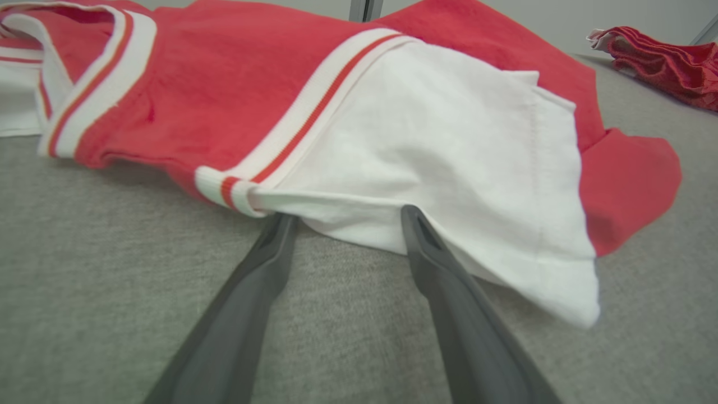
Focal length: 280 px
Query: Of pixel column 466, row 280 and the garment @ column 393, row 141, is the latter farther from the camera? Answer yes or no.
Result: Yes
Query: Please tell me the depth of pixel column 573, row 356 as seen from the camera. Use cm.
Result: 9.7
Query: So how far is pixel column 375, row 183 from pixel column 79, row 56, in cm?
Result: 15.1
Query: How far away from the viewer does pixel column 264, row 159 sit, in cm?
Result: 11.1
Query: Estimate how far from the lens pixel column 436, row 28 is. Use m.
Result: 0.179
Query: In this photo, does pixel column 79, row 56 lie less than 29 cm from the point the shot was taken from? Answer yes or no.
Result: Yes
